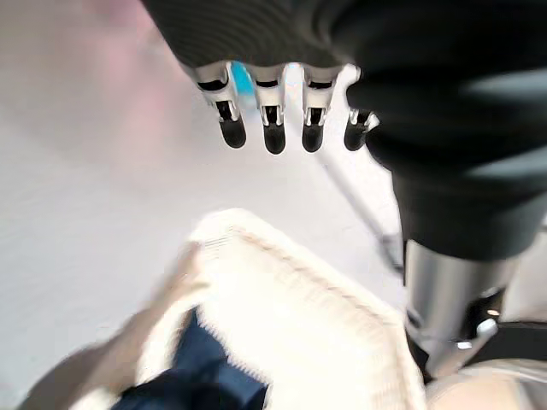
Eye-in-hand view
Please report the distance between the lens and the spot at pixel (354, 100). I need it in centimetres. roughly 6.5 cm
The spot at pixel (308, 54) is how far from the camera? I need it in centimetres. roughly 7.5 cm
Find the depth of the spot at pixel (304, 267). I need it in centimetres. roughly 36.3 cm
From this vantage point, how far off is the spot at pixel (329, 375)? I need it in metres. roughly 0.337 m
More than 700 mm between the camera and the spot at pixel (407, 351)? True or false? false
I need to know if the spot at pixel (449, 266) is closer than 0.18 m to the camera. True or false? true
